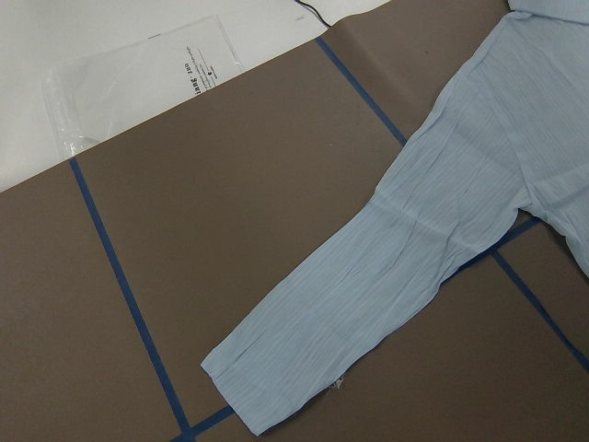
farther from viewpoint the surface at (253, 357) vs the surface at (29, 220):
The surface at (29, 220).
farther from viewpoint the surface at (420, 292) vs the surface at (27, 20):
The surface at (27, 20).
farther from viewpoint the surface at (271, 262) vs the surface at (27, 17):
The surface at (27, 17).
